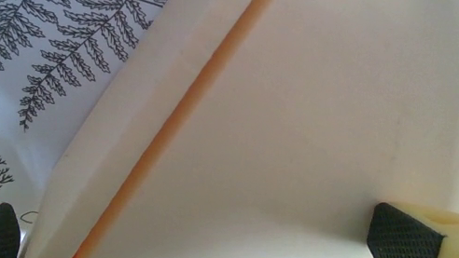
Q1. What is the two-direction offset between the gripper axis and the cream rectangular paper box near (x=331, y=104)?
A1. 3.7 centimeters right / 2.5 centimeters up

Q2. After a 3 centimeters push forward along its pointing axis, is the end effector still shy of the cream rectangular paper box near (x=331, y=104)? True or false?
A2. false

